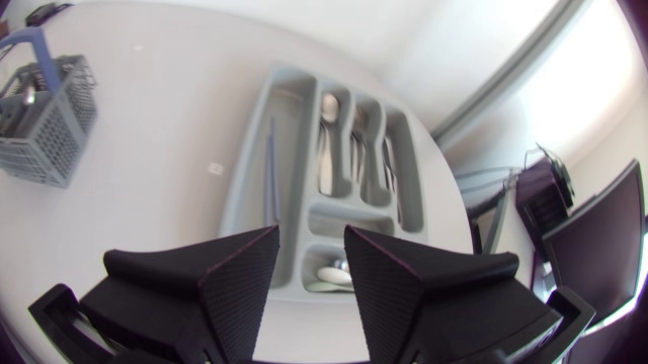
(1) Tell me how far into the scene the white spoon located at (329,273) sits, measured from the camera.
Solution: About 259 mm
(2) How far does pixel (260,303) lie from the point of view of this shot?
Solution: About 99 mm
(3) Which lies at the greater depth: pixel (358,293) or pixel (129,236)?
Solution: Pixel (129,236)
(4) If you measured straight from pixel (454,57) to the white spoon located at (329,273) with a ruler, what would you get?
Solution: About 705 mm
